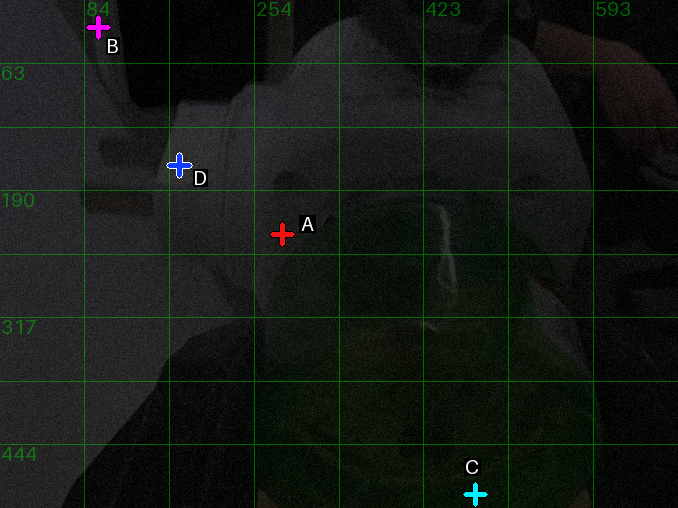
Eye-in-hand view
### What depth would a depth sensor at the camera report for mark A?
It's 107 mm away.

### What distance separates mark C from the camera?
Approximately 87 mm.

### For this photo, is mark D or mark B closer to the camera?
Going with mark D.

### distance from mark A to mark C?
Looks like 47 mm.

